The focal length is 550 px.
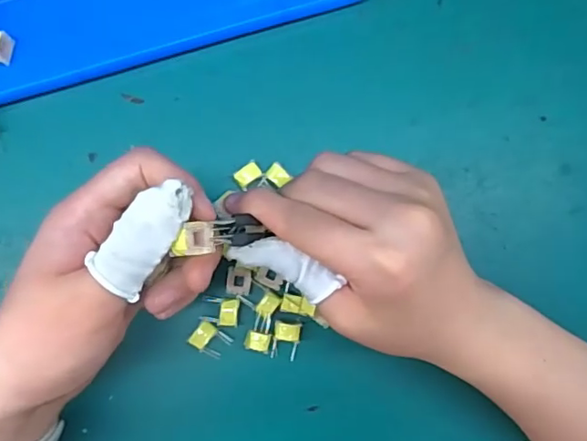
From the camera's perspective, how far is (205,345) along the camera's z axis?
1.061ft

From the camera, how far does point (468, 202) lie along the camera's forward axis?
34.6 cm

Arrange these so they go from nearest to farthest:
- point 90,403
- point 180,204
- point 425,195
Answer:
point 180,204 → point 425,195 → point 90,403

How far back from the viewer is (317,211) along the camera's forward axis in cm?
23.8

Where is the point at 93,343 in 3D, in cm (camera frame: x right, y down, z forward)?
(-8.3, 5.1, 23.0)

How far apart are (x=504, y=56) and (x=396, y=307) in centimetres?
20.7

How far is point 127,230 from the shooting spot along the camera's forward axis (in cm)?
22.5

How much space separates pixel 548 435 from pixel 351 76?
0.765 ft

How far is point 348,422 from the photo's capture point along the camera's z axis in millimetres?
335

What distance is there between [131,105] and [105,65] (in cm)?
2.8

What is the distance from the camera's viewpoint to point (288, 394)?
0.33 metres

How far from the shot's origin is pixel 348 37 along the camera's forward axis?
1.132 feet

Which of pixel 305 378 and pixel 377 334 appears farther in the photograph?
pixel 305 378

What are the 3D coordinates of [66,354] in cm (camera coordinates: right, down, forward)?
(-9.2, 5.5, 22.5)

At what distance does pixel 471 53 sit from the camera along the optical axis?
35.2 centimetres

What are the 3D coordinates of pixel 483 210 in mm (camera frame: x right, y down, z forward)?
(119, -7, 346)

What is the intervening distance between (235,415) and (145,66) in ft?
0.71

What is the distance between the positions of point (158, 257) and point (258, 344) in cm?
11.4

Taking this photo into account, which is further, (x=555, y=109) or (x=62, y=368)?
(x=555, y=109)

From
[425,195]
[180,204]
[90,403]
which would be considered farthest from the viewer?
[90,403]

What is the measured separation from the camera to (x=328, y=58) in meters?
0.34

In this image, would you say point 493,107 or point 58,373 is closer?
point 58,373

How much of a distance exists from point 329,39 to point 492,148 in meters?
0.12
